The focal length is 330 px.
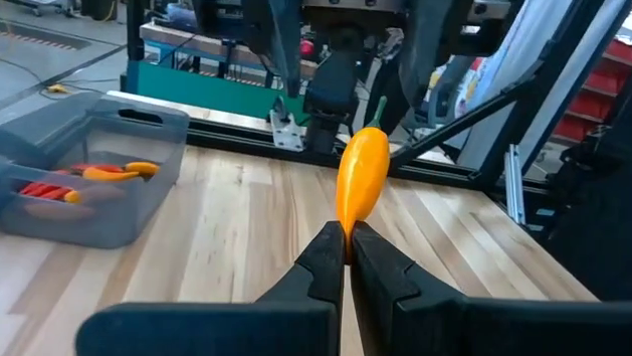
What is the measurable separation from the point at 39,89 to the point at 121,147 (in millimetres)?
2870

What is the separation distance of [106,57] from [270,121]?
12.641 feet

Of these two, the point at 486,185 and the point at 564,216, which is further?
the point at 564,216

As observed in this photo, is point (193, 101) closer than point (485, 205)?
No

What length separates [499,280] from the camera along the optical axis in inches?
16.64

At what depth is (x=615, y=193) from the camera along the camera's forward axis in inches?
26.22

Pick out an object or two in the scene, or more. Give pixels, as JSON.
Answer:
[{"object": "smoky grey bin", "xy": [89, 174]}]

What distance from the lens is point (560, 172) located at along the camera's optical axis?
0.74m

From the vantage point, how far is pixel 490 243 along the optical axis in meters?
0.50

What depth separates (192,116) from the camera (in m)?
0.62

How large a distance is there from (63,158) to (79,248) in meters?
0.17

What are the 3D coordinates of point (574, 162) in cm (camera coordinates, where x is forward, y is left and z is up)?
(71.5, -57.5, 3.5)

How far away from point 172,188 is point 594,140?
2.733 feet

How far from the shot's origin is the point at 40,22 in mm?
3999

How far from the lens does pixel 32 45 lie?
3.29m

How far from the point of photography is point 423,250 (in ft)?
1.43

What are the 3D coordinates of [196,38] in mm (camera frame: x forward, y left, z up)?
(1398, 513, 597)

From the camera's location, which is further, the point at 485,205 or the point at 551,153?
the point at 551,153
